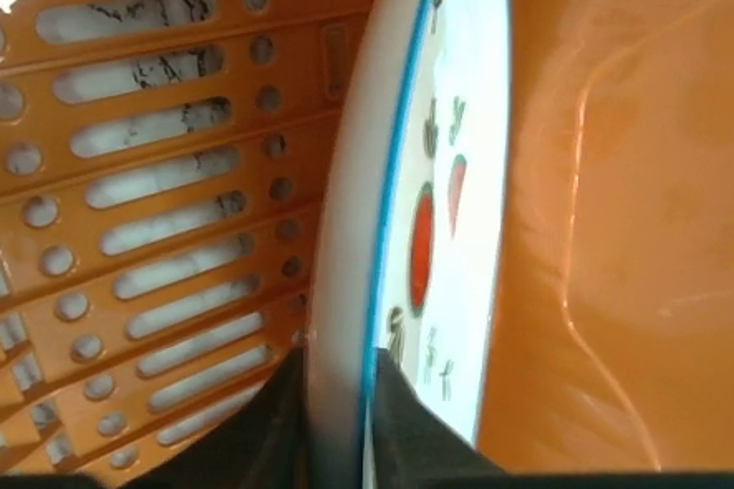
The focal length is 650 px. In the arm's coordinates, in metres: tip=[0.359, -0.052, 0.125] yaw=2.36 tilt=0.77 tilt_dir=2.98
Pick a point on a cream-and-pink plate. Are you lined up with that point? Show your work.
Cream-and-pink plate: pixel (413, 217)
Where the gripper would land if it went straight down: (174, 235)
Gap right in the image: about 0.044 m
Gap up in the image: about 0.015 m
Image right, in the arm's axes = (cos(yaw), sin(yaw)) = (cos(2.36), sin(2.36)) = (-0.710, 0.704)
Image up, in the arm's axes = (-sin(yaw), cos(yaw)) = (-0.704, -0.710)
Move = gap right * image right + gap up * image up = 0.044 * (-0.710, 0.704) + 0.015 * (-0.704, -0.710) = (-0.042, 0.020) m
New position = tip + move = (0.359, -0.052) + (-0.042, 0.020) = (0.317, -0.032) m
Distance to move = sqrt((-0.042)^2 + 0.020^2) = 0.047 m
Lined up (within 0.02 m)? 0.047 >= 0.02, so no
